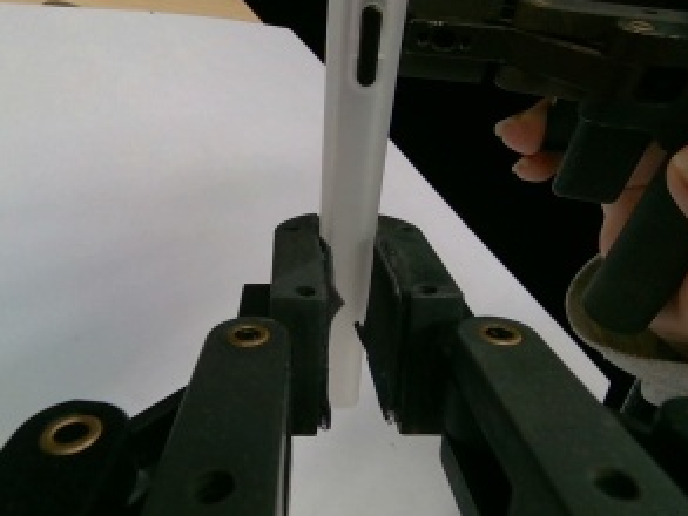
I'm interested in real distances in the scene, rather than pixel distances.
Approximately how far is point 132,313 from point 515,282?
386mm

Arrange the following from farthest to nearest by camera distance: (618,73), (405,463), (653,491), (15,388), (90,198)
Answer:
1. (405,463)
2. (90,198)
3. (15,388)
4. (618,73)
5. (653,491)

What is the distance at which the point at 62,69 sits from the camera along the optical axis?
1.050 feet

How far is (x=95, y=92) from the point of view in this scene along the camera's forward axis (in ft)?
1.068

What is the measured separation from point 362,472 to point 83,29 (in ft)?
1.163

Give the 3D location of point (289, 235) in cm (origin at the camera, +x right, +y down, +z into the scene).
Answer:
(-1.2, -0.5, 10.9)

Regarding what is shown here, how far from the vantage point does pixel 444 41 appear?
5.08 inches

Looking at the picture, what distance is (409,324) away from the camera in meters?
0.084

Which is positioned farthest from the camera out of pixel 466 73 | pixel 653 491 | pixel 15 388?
pixel 15 388

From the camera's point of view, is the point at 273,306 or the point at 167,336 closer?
the point at 273,306

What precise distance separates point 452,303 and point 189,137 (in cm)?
31.3

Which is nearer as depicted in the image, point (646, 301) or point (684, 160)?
point (684, 160)

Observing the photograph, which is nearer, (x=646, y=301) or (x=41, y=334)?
(x=646, y=301)

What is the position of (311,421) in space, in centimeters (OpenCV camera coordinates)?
(-0.6, 2.7, 8.4)

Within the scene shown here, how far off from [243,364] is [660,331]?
17.5cm

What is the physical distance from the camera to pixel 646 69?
0.358 ft

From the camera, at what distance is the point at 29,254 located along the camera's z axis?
0.773 feet

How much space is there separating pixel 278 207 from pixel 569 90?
0.270m

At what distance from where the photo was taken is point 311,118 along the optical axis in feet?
1.557

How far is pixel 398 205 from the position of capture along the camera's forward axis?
473 millimetres

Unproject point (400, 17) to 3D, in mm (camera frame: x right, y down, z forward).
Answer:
(9, -39, 84)

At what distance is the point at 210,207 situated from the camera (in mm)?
327

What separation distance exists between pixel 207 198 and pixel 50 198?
0.097m
